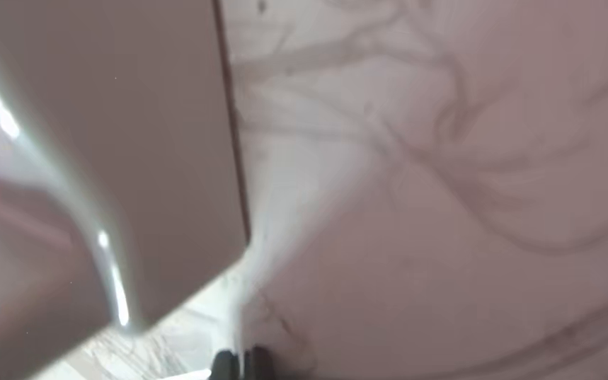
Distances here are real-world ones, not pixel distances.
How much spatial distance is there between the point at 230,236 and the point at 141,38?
35 millimetres

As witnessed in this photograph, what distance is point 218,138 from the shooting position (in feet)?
0.24

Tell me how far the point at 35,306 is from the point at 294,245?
4.0 centimetres

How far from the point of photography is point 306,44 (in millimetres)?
62

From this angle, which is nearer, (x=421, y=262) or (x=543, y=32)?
(x=543, y=32)

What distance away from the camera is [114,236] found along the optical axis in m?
0.06

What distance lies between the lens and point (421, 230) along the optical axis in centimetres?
6.8

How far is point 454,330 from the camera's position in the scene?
72 mm

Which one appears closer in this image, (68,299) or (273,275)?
(68,299)

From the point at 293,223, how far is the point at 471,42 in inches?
1.54

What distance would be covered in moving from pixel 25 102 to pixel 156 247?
0.090 feet

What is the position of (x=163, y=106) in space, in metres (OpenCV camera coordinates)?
(-0.019, -0.011, 0.063)

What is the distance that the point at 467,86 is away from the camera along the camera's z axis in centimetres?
5.5

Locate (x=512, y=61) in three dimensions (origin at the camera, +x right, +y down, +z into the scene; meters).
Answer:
(0.021, -0.013, 0.052)

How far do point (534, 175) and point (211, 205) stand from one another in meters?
0.04

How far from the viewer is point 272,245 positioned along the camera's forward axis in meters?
0.09

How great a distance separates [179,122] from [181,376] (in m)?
0.08

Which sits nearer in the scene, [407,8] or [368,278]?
[407,8]

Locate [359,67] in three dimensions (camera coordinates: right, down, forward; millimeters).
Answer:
(7, -15, 60)

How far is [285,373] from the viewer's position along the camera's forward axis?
10.0cm

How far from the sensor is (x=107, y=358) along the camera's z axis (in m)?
0.15
